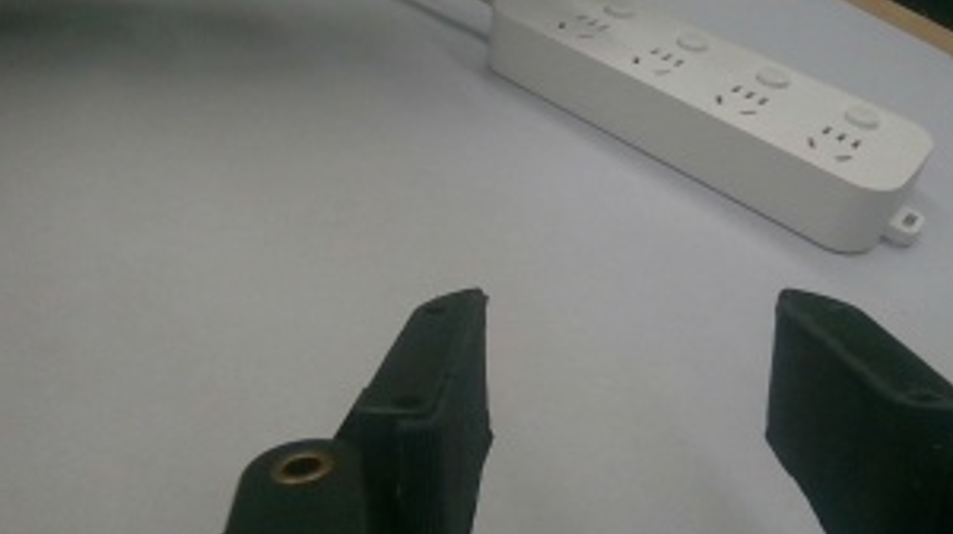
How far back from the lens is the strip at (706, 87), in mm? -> About 288 mm
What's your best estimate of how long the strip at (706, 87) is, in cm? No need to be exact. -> About 19 cm
